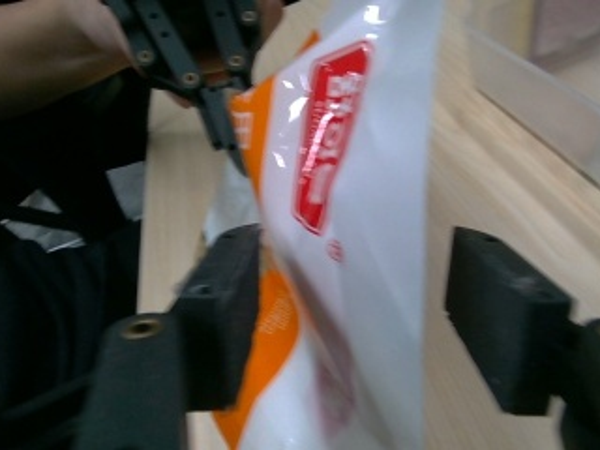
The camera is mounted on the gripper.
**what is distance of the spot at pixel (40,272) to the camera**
About 0.341 metres.

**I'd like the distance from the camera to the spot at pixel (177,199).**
Maybe 0.322 metres.

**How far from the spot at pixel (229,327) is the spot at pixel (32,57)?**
My estimate is 0.351 metres.

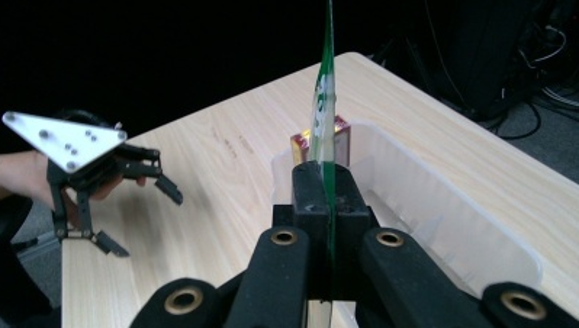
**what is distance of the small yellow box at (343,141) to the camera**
About 0.332 metres.

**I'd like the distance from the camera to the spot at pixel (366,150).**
Maybe 0.390 metres.

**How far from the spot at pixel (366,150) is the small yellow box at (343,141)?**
My estimate is 0.069 metres.

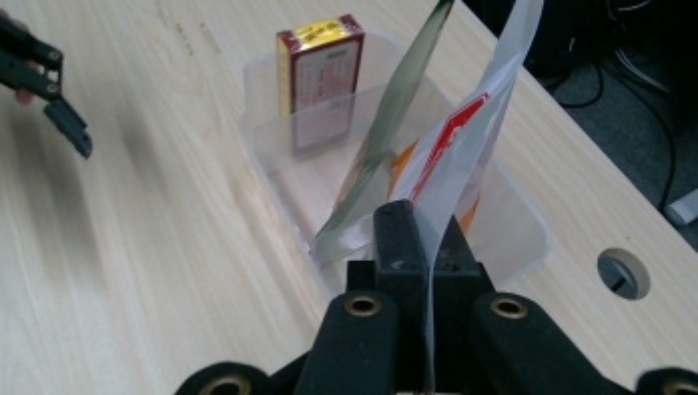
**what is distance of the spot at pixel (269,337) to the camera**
About 0.319 metres.

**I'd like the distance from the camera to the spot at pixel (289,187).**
Maybe 0.385 metres.

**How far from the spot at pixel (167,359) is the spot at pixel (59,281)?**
My estimate is 0.103 metres.

